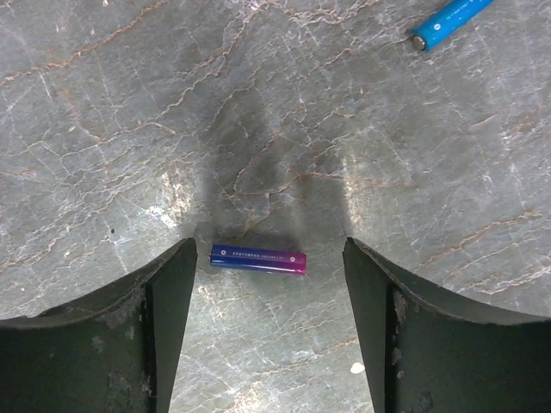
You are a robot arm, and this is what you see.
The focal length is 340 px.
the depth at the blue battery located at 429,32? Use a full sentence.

The distance between the lens and the blue battery located at 429,32 is 13.0 cm.

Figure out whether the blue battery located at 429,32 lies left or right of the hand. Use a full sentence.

To line up with the blue battery located at 429,32, the gripper must shift right.

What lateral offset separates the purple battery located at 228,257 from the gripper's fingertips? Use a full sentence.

Centering the tool tip on the purple battery located at 228,257 calls for a sideways translation of 1.8 cm left.

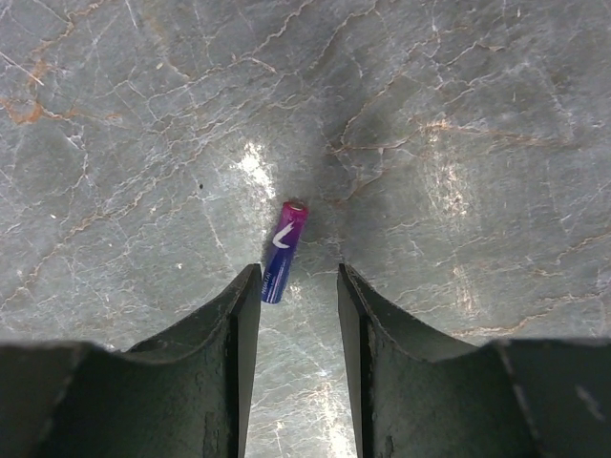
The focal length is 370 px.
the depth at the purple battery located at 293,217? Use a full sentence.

The distance between the lens and the purple battery is 14.8 cm.

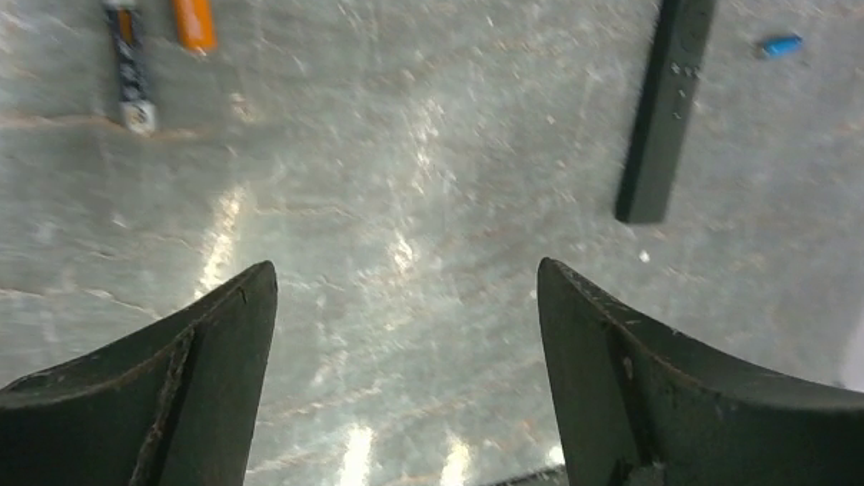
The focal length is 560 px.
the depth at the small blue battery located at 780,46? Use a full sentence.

The distance between the lens and the small blue battery located at 780,46 is 36.9 cm.

